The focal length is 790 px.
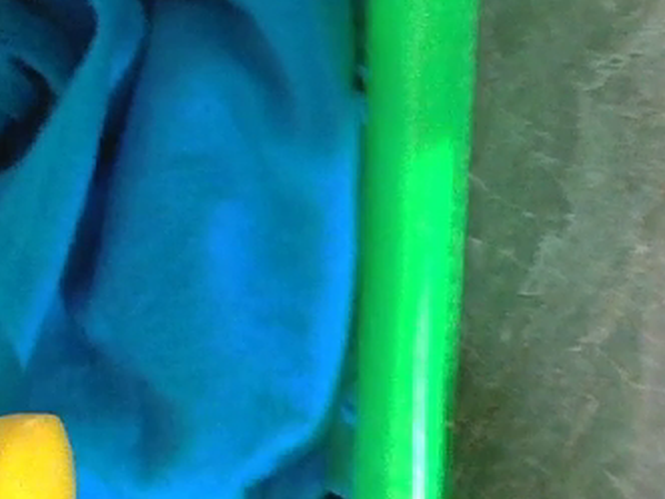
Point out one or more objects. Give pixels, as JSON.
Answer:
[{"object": "teal shirt", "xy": [195, 247]}]

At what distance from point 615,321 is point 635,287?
0.01m

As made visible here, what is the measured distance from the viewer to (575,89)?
197 mm

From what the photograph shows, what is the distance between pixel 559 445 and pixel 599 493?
0.056ft

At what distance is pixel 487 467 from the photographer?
238 mm

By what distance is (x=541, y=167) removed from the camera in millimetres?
208

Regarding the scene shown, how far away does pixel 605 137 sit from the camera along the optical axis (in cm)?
19.6

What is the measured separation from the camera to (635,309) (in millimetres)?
202

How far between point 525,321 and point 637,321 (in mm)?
32

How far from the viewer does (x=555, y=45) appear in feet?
0.65

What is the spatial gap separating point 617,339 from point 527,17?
91mm

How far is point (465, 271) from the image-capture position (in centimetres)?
22.7

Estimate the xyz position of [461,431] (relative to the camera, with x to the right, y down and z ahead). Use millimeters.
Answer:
(39, 55, 240)

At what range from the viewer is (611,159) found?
196mm

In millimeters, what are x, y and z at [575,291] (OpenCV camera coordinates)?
(67, 12, 210)
